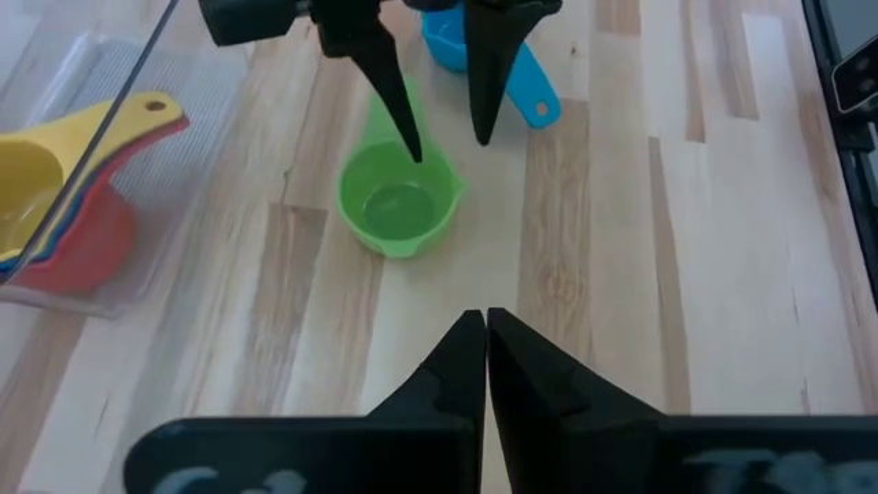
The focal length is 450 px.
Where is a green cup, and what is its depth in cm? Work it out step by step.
Location: (401, 194)
Endpoints: (339, 203), (440, 152)
Apparent size = √((440 - 339)² + (203 - 152)²) = 113 px
True size ≈ 7.0 cm
Depth = focal length · true size / apparent size = 450 · 7.0 / 113 = 27.9 cm
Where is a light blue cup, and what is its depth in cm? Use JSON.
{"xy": [528, 89], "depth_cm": 30.7}
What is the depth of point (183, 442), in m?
0.035
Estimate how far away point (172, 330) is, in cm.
27.0
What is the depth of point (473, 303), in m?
0.281
